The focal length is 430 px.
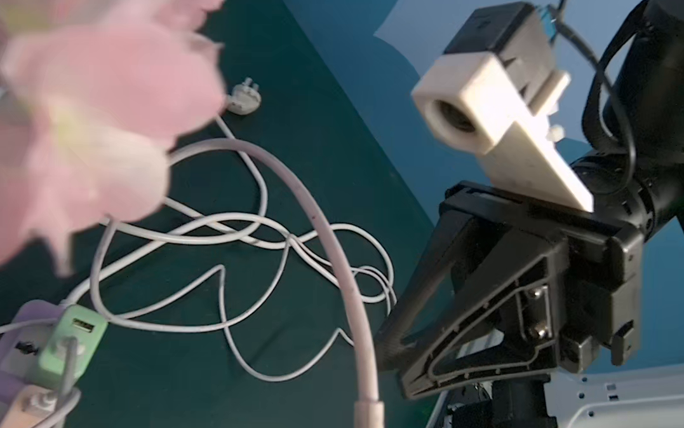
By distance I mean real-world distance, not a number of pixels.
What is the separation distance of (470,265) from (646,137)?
0.348 ft

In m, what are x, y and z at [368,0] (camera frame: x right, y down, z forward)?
(0.044, -0.312, 0.669)

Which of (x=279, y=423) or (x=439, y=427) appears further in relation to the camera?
(x=439, y=427)

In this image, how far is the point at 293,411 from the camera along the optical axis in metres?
0.421

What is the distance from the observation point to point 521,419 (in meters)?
0.475

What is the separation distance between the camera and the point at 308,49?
2.254ft

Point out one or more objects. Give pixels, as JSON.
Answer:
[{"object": "pale charging cable", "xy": [369, 421]}]

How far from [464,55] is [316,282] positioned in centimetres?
37.1

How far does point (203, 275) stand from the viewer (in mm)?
412

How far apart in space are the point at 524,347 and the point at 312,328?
30.1cm

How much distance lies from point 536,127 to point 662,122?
85mm

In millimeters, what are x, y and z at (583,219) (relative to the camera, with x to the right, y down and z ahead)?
(112, 3, 191)

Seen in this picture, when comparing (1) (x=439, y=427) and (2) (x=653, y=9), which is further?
(1) (x=439, y=427)

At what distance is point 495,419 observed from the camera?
49.3cm

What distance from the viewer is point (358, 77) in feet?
2.352

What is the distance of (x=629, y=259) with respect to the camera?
18.7cm

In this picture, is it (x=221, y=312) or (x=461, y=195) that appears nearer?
(x=461, y=195)

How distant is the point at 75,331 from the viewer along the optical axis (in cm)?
27.6
